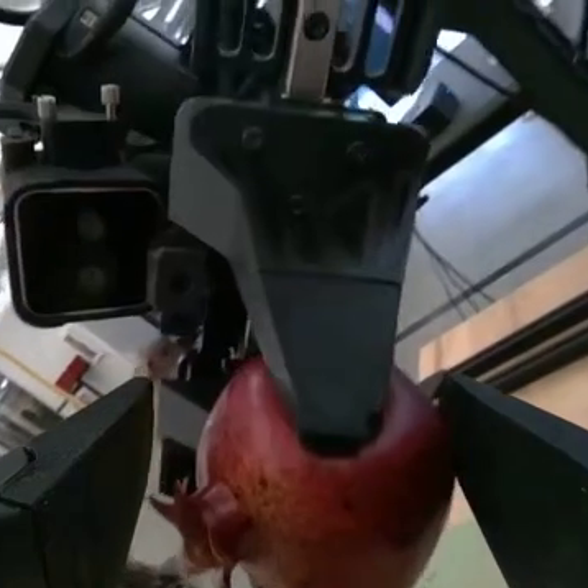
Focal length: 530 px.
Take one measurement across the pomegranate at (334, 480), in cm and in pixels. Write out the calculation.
Actual size ≈ 4.1 cm
Opposite edges: (198, 471), (450, 489)
Size in pixels = √((450 − 198)² + (489 − 471)²) = 253 px
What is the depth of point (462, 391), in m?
0.10
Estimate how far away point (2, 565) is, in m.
0.05
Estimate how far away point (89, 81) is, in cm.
19.8
